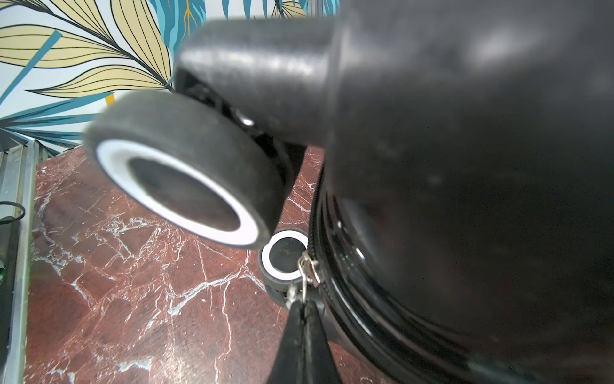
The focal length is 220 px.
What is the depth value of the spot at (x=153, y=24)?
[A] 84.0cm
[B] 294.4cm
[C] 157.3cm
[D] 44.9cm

[D]

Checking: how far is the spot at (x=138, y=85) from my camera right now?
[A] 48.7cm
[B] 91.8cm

[A]

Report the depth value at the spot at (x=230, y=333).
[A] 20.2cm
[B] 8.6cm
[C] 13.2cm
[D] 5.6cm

[A]

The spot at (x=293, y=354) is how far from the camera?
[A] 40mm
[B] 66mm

[B]

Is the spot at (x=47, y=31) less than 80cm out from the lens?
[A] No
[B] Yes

[B]

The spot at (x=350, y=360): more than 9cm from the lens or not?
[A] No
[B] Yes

[B]

